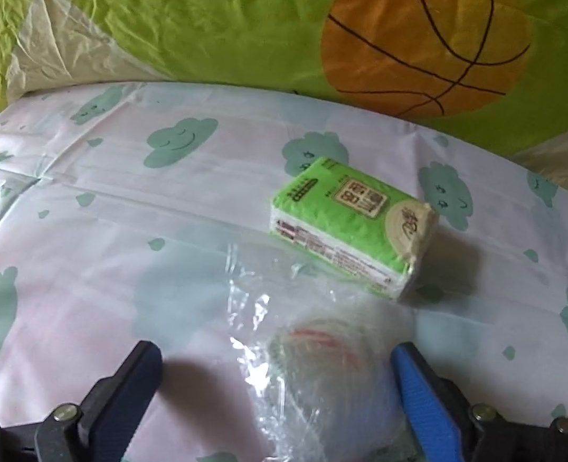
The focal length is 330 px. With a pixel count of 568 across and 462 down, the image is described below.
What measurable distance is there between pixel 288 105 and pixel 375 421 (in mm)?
227

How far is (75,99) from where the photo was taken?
0.871 ft

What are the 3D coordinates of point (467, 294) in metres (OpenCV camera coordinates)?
(0.095, 0.031, 0.144)

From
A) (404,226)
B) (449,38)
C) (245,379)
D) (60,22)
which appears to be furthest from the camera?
(60,22)

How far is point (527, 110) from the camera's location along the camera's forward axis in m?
0.193

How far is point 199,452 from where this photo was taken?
0.294 feet

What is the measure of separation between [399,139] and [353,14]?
0.330ft

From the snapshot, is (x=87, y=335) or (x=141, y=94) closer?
(x=87, y=335)

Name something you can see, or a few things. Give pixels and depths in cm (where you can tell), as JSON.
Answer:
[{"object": "table", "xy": [37, 269], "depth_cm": 13.1}, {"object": "clear plastic bag", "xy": [316, 390]}, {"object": "green tissue pack", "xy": [353, 226], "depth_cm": 13.1}]

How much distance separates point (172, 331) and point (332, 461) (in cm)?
7.9

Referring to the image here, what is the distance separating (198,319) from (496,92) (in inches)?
9.95

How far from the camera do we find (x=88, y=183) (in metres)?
0.177

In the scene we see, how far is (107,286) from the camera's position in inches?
5.14

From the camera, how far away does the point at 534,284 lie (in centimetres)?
15.3

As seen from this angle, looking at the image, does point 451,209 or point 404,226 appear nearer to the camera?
point 404,226

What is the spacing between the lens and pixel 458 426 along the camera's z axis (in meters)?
0.061

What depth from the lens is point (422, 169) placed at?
0.212 m

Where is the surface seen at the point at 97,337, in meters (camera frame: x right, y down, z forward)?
(-0.078, 0.043, 0.114)
